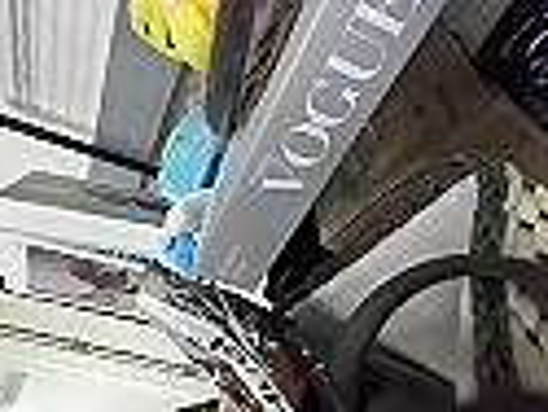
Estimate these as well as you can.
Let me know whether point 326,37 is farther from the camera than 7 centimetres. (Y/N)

Y

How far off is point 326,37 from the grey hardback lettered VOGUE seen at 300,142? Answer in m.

Just about 0.048 metres.

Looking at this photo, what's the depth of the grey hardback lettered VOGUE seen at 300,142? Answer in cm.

Depth: 18.3 centimetres.

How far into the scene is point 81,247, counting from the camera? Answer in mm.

Close to 534 millimetres.

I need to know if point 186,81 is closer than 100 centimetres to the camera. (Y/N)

Y

